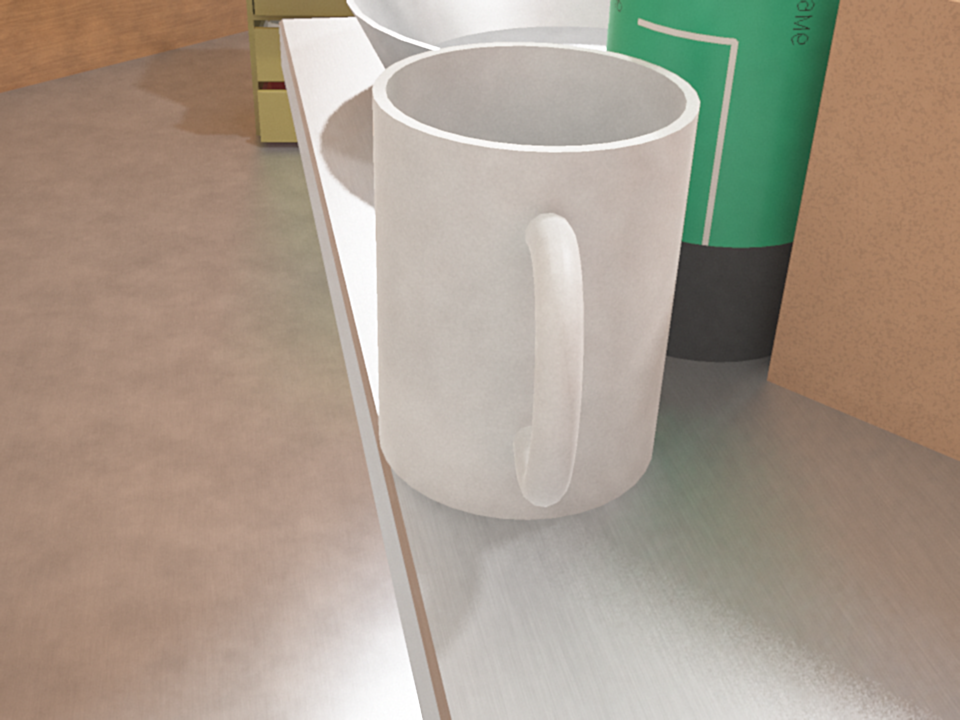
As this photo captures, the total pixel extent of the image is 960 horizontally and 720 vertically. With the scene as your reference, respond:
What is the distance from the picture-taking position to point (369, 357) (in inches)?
14.08

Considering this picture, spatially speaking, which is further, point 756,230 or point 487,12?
point 487,12

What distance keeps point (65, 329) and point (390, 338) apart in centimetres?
148.7

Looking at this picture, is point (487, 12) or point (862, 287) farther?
point (487, 12)

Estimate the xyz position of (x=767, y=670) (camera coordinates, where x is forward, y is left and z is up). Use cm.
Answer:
(25.3, -6.3, -6.8)

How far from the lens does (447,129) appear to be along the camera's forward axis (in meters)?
0.309

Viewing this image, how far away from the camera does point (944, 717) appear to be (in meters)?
0.243

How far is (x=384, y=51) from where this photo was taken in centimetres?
51.7

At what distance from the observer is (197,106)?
2454 mm

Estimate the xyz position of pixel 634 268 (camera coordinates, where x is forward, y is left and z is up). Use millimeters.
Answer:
(265, -35, 21)

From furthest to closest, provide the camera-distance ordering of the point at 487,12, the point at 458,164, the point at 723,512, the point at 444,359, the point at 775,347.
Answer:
the point at 487,12
the point at 775,347
the point at 723,512
the point at 444,359
the point at 458,164

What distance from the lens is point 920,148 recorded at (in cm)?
29.4

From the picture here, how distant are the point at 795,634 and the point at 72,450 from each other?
1.290 meters

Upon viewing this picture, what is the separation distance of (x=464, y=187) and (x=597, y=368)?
0.183 feet

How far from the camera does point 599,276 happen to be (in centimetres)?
26.0

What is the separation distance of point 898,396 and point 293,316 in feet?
4.736

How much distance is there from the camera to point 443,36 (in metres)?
0.627

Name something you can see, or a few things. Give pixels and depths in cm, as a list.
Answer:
- mug (483, 275): 25.9 cm
